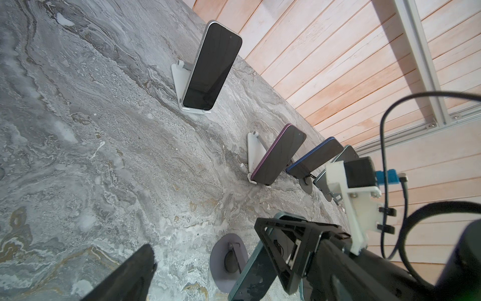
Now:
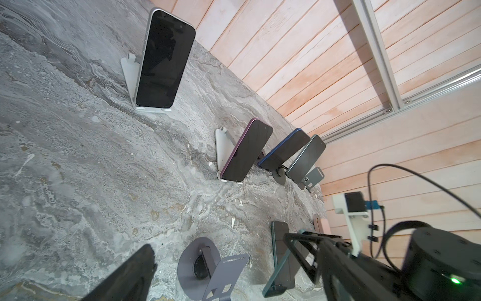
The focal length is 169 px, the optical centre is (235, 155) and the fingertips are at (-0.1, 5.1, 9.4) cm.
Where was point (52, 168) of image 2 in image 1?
[116, 155]
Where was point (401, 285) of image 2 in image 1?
out of view
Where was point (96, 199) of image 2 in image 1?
[147, 186]
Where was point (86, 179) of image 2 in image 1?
[140, 167]
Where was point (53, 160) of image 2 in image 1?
[118, 148]
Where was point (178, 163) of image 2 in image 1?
[214, 161]
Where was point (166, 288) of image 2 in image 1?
[199, 276]
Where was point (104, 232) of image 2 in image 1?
[152, 215]
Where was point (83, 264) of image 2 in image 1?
[135, 240]
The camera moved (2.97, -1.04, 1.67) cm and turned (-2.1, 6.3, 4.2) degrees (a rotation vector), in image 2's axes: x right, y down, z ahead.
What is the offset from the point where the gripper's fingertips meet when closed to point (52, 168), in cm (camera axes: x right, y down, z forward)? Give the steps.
In image 1: (116, 155)
Lens distortion: small
Without the rotation = (116, 155) rotated by (2.1, -6.3, -4.2) degrees = (86, 159)
Parallax in x = 86 - 52 = 34 px
Pixels from centre = 86 - 235 = -149 px
Depth = (focal length × move right - pixels from centre × move ahead) / parallax = (169 × 2.97 - (-149) × 1.67) / 34 = (501.93 - (-248.83)) / 34 = 750.76 / 34 = 22.1 cm
Right of the camera ≈ -24.1 cm
Down from the camera ≈ 1.5 cm
From the fingertips = (right, down, depth) - fingertips = (-24.1, 1.5, 22.1) - (-0.1, 5.1, 9.4) = (-24.0, -3.6, 12.7) cm
If I closed now, would that point be between the fingertips? no
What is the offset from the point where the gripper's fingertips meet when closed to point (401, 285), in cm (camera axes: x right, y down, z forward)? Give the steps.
In image 1: out of view, so can't triangulate
Depth by eye ≈ 21.6 cm
Right of the camera ≈ 21.4 cm
Down from the camera ≈ 15.6 cm
From the fingertips = (right, down, depth) - fingertips = (21.4, 15.6, 21.6) - (-0.1, 5.1, 9.4) = (21.5, 10.5, 12.2) cm
If I closed now, would that point be between the fingertips? no
